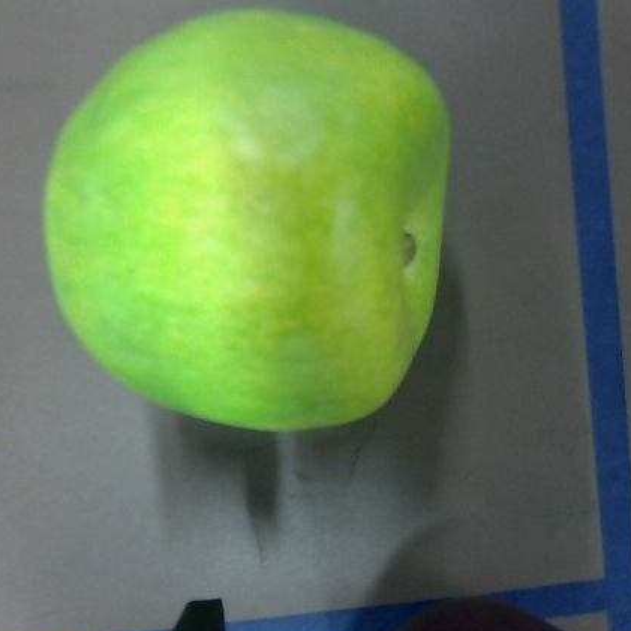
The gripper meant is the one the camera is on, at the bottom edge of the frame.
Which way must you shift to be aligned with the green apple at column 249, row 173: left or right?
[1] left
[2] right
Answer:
[1]
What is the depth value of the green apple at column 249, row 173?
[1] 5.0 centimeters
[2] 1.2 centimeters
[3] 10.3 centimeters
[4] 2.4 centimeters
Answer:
[3]
